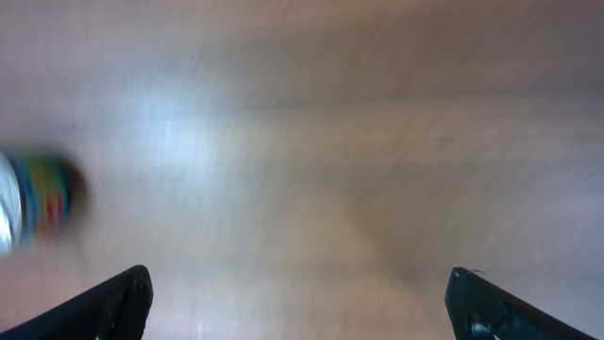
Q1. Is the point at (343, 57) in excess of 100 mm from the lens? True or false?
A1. true

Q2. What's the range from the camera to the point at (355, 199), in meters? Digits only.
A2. 0.186

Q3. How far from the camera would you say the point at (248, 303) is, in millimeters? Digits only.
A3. 204

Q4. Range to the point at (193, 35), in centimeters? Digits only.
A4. 19.9

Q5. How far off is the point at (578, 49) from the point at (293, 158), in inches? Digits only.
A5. 6.4

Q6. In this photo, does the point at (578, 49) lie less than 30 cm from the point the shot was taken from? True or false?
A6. true

